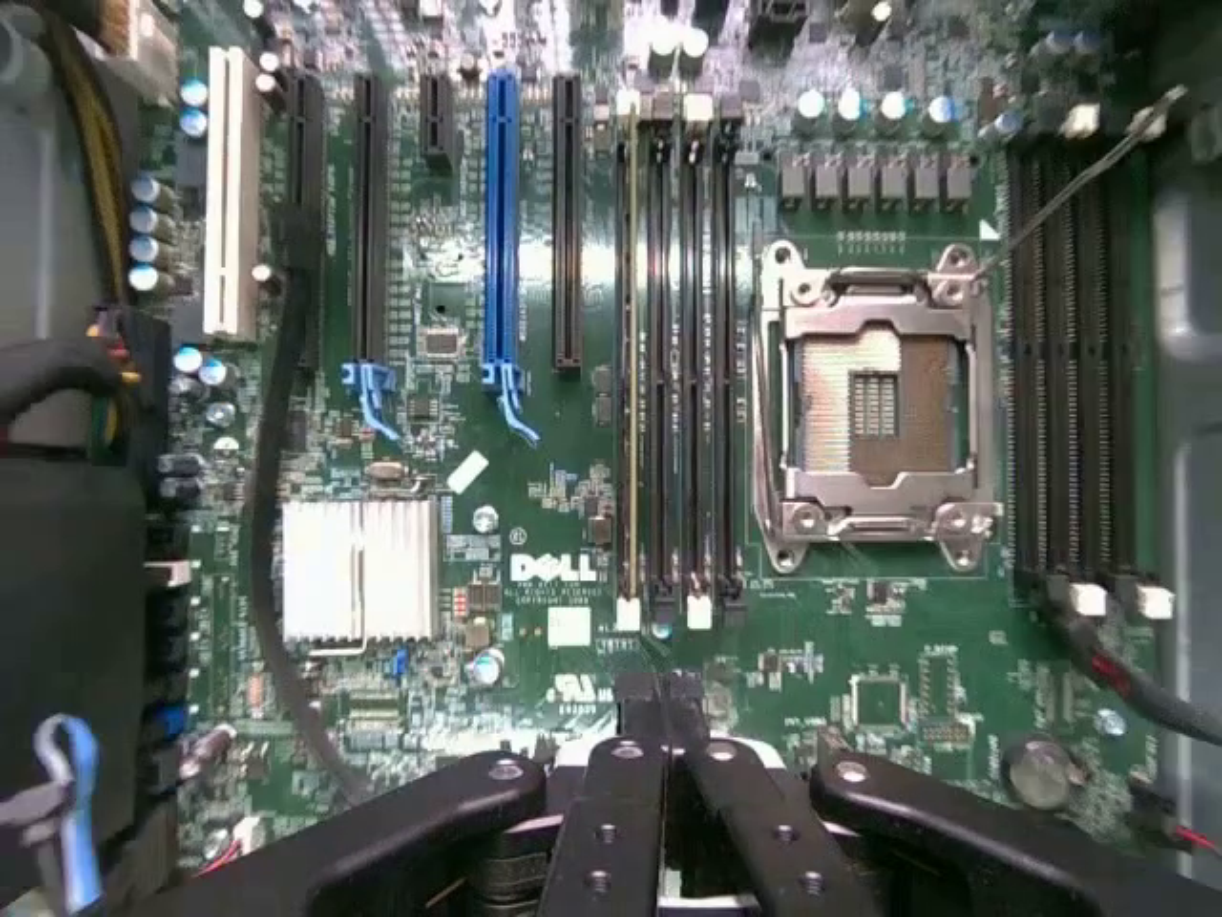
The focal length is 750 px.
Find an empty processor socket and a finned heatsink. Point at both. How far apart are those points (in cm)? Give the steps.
Empty processor socket: at (879, 402), depth: about 23.4 cm
Finned heatsink: at (358, 570), depth: about 22.6 cm
Offset across the image: about 16.8 cm
Depth offset = 23.4 - 22.6 = 0.8 cm
Distance = sqrt(offset across the image^2 + depth offset^2) = sqrt(16.8^2 + 0.8^2) = 16.8 cm
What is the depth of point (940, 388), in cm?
23.4
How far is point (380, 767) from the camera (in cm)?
22.9
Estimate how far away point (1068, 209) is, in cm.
23.6
